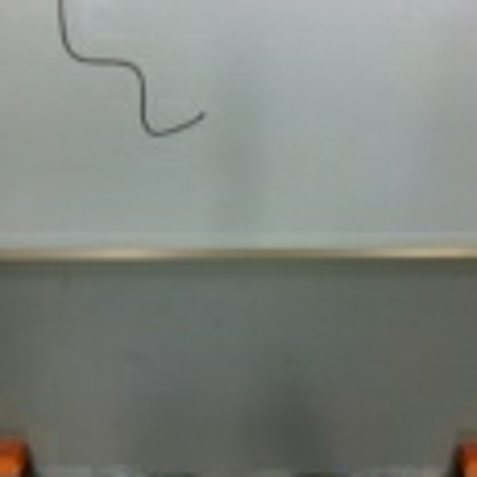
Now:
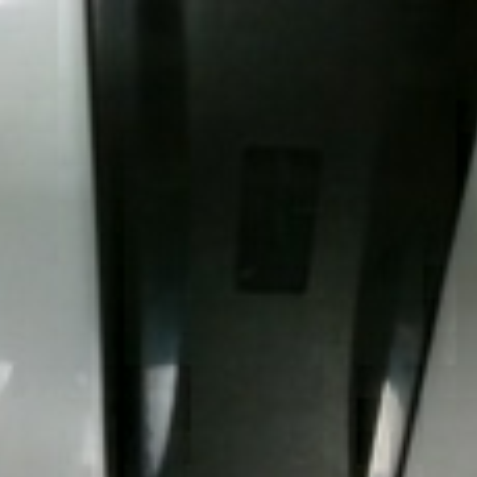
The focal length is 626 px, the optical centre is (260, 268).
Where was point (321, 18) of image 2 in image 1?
out of view
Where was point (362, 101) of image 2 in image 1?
out of view
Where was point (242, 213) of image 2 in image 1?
out of view
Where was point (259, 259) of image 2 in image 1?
out of view
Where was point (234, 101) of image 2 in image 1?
out of view
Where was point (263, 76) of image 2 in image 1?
out of view
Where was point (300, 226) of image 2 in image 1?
out of view
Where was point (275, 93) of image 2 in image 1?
out of view
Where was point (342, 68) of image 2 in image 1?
out of view
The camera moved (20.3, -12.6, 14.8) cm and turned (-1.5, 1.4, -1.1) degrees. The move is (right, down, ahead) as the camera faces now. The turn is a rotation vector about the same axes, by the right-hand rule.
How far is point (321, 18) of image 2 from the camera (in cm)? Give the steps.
Same point in image 1: out of view, so can't triangulate
Estimated depth: about 7.2 cm
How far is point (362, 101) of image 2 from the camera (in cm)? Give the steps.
Same point in image 1: out of view, so can't triangulate
Estimated depth: about 7.6 cm
